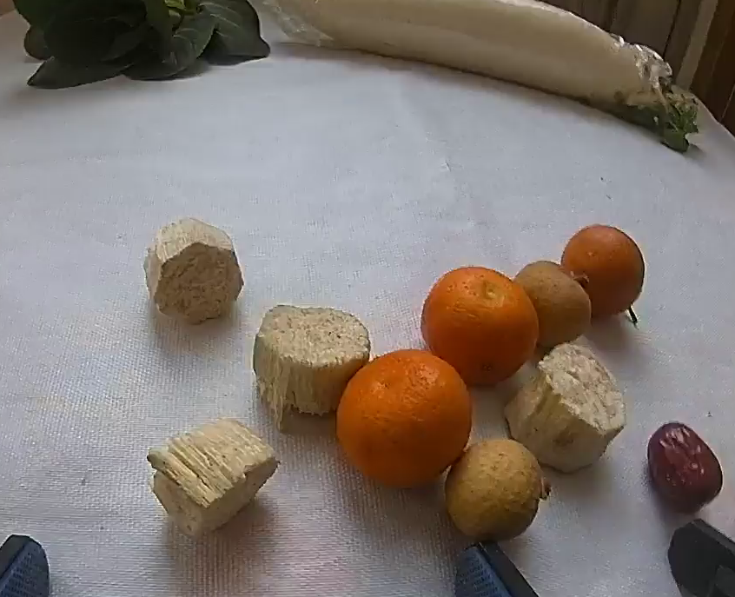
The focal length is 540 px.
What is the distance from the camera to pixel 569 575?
0.374 feet

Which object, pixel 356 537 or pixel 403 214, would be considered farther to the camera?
pixel 403 214

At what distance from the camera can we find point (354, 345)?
0.13 meters

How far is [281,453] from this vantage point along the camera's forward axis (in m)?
0.12

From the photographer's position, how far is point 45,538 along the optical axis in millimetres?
95

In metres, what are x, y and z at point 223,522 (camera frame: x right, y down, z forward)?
(-0.029, 0.046, 0.101)

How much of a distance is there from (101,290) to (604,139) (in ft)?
1.06

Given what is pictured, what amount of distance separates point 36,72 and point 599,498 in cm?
39.6

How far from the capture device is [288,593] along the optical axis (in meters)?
0.10

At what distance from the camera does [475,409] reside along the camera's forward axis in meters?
0.15

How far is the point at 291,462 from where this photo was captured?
0.12m

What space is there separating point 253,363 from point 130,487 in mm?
43

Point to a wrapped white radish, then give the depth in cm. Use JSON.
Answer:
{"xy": [460, 41], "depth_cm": 34.7}

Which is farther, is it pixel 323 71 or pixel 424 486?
pixel 323 71

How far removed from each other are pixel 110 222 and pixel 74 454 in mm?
99

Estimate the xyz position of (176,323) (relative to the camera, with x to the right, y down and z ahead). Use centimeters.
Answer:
(-5.5, 0.6, 14.9)

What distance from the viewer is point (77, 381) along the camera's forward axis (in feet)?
0.42

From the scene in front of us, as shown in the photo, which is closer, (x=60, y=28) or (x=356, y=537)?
(x=356, y=537)
